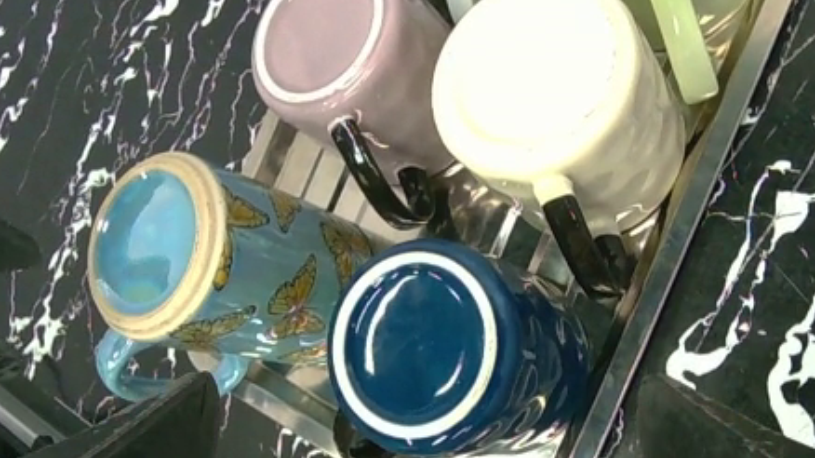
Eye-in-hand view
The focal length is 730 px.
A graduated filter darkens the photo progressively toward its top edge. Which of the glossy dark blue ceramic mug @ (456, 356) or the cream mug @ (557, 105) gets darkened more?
The cream mug.
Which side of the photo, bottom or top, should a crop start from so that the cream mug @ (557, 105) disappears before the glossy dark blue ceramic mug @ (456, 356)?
Top.
